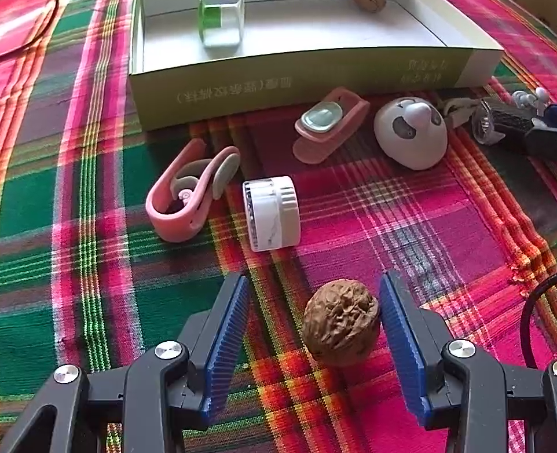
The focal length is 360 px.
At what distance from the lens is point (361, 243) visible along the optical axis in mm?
151

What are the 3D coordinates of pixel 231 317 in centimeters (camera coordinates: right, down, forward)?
(-1.3, 2.6, 9.8)

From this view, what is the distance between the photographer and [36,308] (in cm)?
12.5

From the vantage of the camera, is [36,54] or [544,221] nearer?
[544,221]

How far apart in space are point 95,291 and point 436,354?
0.13 metres

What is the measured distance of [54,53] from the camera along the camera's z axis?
218 millimetres

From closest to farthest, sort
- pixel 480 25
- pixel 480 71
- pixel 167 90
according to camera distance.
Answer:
pixel 167 90, pixel 480 71, pixel 480 25

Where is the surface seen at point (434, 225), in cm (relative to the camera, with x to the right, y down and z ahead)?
(7.3, 0.0, 15.8)

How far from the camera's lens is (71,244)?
0.465ft

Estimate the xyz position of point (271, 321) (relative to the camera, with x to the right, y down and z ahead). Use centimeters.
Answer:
(-0.3, 3.6, 13.2)

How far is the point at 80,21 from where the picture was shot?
0.801ft

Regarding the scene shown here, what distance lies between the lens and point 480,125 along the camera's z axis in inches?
7.36

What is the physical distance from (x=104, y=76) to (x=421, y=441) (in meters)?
0.26

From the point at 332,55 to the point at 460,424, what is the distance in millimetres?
168

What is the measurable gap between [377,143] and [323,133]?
4.2 centimetres

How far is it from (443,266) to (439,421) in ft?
0.31

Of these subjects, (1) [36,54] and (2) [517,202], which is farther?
(1) [36,54]

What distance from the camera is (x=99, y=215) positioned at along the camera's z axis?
15.0cm

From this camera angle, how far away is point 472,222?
15.9 centimetres

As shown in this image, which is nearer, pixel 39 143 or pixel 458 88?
pixel 39 143

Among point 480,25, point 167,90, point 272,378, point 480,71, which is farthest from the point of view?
point 480,25

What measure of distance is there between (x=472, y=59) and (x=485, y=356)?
204 millimetres

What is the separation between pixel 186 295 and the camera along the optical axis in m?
0.14
